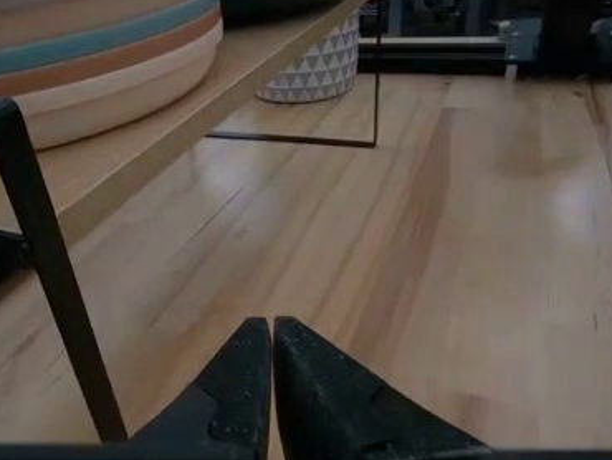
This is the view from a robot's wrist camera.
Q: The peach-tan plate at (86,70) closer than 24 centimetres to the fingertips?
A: Yes
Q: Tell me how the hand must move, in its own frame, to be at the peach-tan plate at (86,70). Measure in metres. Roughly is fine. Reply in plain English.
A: In gripper coordinates, the offset from the fingertips to the peach-tan plate at (86,70) is 0.06 metres left, 0.05 metres up and 0.08 metres forward.
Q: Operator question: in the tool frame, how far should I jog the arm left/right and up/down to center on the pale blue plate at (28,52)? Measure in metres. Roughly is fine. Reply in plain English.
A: The in-plane displacement from the gripper axis to the pale blue plate at (28,52) amounts to 0.07 metres left and 0.06 metres up.
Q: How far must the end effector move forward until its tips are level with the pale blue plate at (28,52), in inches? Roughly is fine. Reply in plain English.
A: Along the gripper's pointing direction, the pale blue plate at (28,52) lies ahead of the fingertips by 3 inches.
